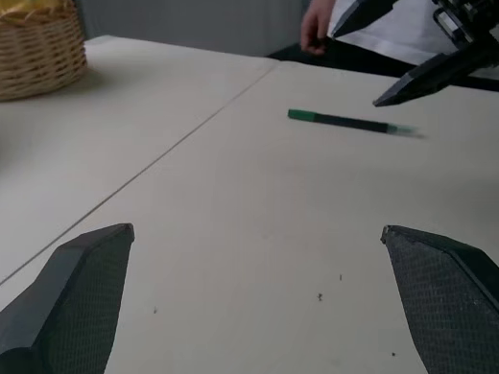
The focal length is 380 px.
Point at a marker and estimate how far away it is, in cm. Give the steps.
Pixel: (342, 122)
Opposite edges: (287, 112), (424, 134)
Apparent span = √((424 − 287)² + (134 − 112)²) = 139 px
Actual span ≈ 14.5 cm
Distance from the camera = focal length × actual span ÷ apparent span = 380 × 14.5 ÷ 139 = 39.6 cm
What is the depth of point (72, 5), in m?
0.478
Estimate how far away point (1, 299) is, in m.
0.222
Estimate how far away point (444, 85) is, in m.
0.259
